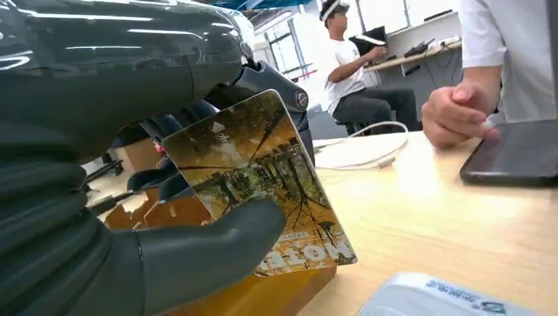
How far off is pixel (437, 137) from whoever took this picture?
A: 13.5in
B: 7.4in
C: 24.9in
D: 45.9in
A
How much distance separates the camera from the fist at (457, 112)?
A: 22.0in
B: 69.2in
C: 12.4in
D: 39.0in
C
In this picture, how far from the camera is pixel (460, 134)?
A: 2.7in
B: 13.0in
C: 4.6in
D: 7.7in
B
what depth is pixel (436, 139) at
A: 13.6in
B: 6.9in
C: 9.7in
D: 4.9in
A
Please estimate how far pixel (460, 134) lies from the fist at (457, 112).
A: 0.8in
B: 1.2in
B
